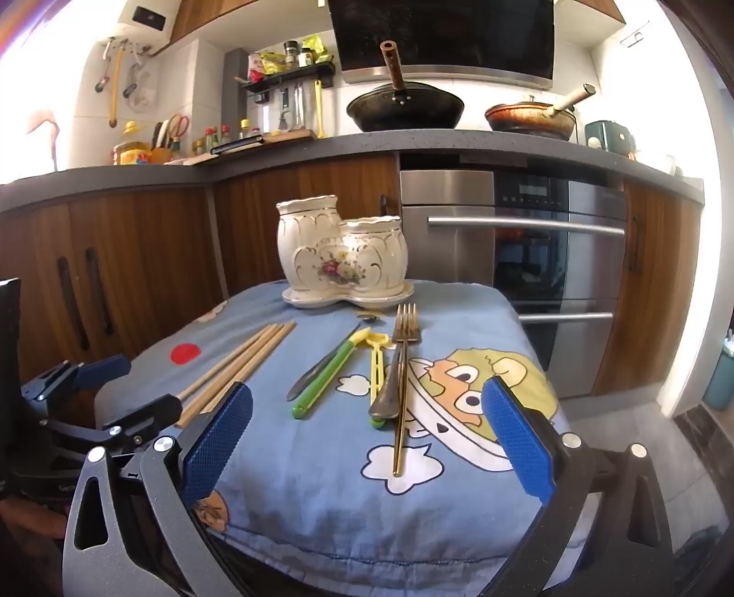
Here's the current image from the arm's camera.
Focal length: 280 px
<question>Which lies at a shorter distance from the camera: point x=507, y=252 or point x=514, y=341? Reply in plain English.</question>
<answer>Point x=514, y=341 is closer to the camera.</answer>
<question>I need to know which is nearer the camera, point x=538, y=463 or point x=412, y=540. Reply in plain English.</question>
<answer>Point x=538, y=463, it seems.</answer>
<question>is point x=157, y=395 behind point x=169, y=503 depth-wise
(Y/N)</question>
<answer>Y</answer>
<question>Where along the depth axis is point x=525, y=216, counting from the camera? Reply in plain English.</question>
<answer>Somewhere near 20.8 inches.</answer>
